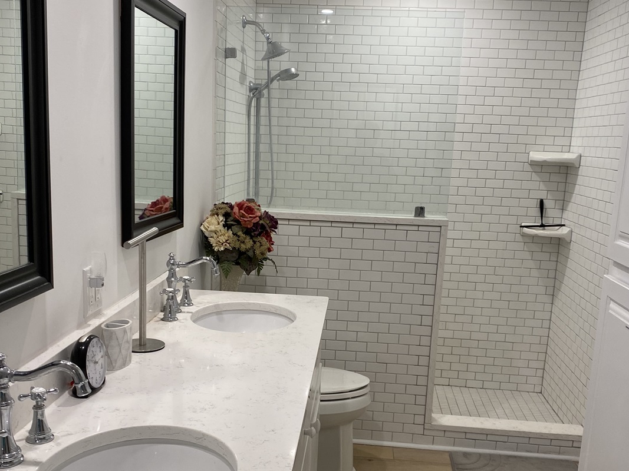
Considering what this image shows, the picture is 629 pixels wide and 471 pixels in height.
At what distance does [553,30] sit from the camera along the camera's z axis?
356 cm

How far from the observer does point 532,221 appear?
3717mm

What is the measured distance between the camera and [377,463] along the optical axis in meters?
2.98

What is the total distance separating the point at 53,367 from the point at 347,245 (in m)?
2.04

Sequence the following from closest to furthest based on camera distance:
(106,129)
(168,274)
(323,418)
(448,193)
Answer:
(106,129) → (168,274) → (323,418) → (448,193)

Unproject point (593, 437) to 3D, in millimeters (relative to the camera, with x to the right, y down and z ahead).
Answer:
(1115, 808, 2278)

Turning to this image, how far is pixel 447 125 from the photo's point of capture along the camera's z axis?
296cm

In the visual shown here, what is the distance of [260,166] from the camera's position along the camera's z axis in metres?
3.03

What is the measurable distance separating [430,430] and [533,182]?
1.71m

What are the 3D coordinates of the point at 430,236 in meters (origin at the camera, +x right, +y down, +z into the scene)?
(0.60, 0.00, 2.91)

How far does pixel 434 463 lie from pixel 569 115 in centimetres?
231

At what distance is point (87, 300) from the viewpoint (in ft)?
5.02

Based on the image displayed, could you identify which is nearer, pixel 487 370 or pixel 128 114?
pixel 128 114

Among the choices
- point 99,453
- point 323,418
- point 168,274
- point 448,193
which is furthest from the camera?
point 448,193

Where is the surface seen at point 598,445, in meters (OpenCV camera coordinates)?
(1.11, 0.82, 2.22)

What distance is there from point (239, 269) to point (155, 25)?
1160mm

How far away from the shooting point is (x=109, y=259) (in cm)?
169

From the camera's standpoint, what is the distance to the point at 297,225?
2989 mm

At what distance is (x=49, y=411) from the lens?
1.25 meters

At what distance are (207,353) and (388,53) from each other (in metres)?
1.94

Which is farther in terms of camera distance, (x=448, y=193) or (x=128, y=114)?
(x=448, y=193)

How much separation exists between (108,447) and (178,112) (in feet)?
4.39
